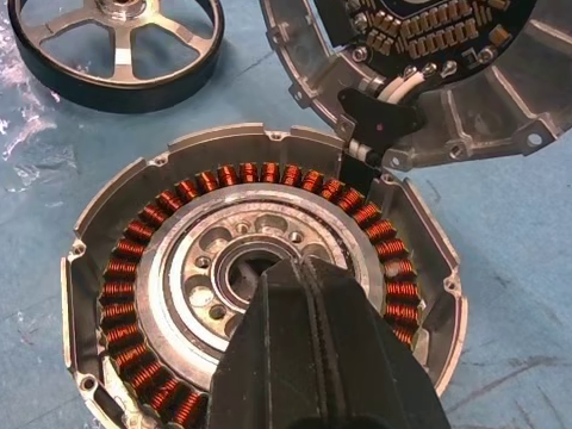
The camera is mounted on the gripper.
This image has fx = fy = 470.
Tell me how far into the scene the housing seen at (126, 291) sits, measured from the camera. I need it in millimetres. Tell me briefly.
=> Around 115 millimetres.
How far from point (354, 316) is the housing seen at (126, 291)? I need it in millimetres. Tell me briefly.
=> Estimated: 64 millimetres.
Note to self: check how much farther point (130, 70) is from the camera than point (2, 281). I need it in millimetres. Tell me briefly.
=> Looks like 37 millimetres.
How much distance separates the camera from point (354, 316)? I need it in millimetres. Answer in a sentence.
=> It's 75 millimetres away.
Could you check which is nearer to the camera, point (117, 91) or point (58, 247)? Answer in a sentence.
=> That would be point (58, 247).
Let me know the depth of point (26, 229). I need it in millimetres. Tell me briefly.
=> About 152 millimetres from the camera.
